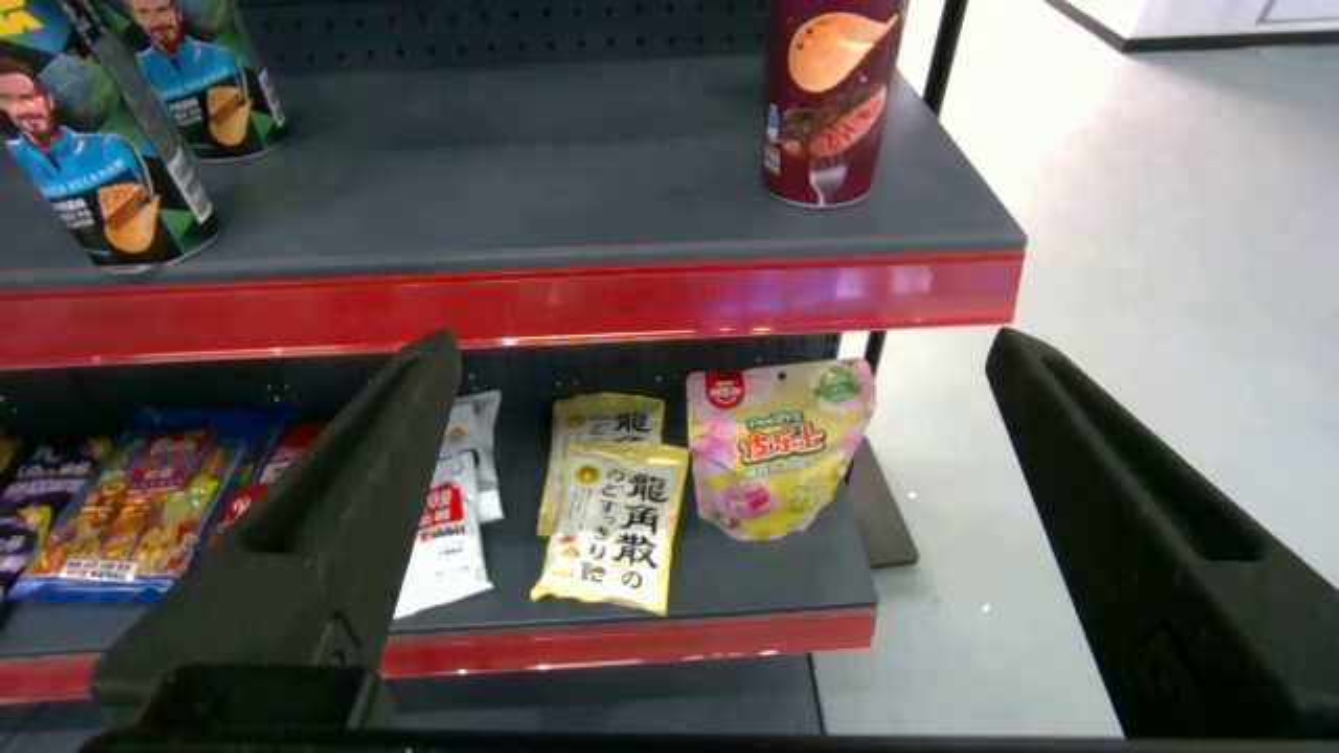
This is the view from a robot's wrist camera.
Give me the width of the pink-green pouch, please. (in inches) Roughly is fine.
7 inches
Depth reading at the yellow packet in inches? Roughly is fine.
29 inches
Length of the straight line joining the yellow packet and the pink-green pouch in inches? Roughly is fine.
8 inches
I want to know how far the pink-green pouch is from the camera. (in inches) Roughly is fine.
27 inches
